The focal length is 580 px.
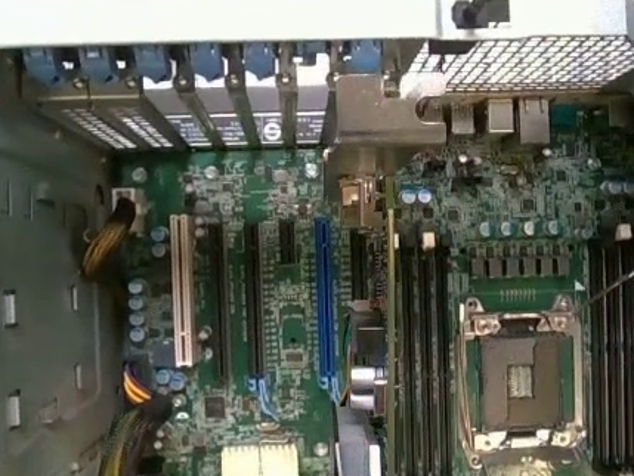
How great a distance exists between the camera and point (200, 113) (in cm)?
26.6

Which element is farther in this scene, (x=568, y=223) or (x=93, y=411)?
(x=568, y=223)

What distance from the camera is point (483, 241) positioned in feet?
1.143

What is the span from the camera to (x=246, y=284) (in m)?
0.339

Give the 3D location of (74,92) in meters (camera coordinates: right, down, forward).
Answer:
(-0.096, -0.057, 0.234)

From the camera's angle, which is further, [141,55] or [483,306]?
[483,306]

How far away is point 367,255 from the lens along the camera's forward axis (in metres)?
0.340

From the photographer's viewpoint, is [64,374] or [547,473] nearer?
[64,374]

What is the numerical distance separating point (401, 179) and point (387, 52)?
0.399 feet

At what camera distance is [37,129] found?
9.80 inches

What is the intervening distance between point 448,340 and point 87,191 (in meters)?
0.218

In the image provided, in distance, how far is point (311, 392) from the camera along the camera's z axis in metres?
0.338

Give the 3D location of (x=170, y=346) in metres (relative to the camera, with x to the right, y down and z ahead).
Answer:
(-0.085, 0.063, 0.333)

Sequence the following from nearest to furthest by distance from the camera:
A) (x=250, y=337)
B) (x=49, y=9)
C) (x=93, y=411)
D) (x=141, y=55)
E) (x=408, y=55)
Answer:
(x=49, y=9), (x=141, y=55), (x=408, y=55), (x=93, y=411), (x=250, y=337)

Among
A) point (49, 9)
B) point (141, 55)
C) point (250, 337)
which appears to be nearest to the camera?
point (49, 9)

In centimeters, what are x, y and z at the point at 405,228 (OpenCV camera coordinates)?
(5.3, -0.5, 34.6)

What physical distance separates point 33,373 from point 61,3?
0.141 m

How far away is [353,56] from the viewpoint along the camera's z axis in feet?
0.743

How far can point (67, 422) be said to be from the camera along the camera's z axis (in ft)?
0.860

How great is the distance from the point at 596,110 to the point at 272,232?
0.205 meters

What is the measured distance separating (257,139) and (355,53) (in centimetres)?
11.0

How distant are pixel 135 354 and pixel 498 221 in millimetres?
229

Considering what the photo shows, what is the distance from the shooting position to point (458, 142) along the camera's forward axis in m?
0.350
